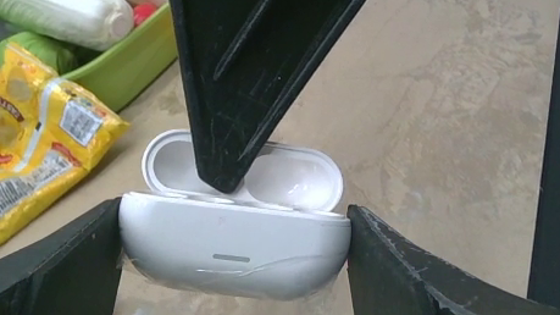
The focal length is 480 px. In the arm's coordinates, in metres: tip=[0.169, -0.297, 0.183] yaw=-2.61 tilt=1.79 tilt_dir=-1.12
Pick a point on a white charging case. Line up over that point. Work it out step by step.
White charging case: at (271, 239)
Spot straight below the gripper: (235, 221)
Gap right in the picture ≈ 0.014 m
Gap up in the picture ≈ -0.018 m
Picture right, in the arm's axes = (cos(yaw), sin(yaw)) = (cos(-2.61), sin(-2.61)) = (-0.862, -0.507)
Picture up, in the arm's axes = (-sin(yaw), cos(yaw)) = (0.507, -0.862)
Move = gap right × picture right + gap up × picture up = 0.014 × (-0.862, -0.507) + (-0.018) × (0.507, -0.862) = (-0.021, 0.008) m
Target = tip + move = (0.169, -0.297) + (-0.021, 0.008) = (0.148, -0.289) m
Distance to move = √((-0.021)² + 0.008²) = 0.022 m
Lined up to begin with (within 0.02 m)? 0.022 ≥ 0.02, so no
